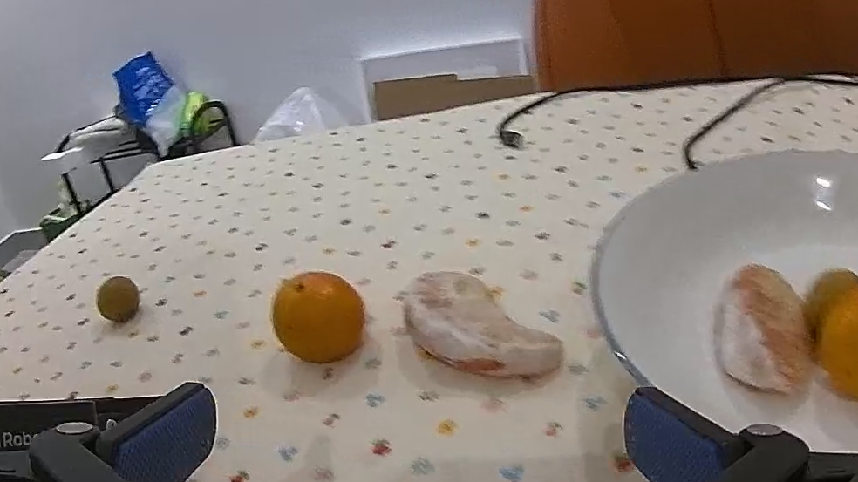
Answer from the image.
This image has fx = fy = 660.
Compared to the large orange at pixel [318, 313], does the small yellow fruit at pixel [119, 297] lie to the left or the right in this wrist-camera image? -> left
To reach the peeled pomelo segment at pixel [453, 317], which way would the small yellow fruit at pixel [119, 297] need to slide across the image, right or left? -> right
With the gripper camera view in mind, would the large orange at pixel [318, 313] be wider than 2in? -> nope
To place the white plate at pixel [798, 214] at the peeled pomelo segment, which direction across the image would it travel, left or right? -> left
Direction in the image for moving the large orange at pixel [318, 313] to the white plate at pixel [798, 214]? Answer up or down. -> up
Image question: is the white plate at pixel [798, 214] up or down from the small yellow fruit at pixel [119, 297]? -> up
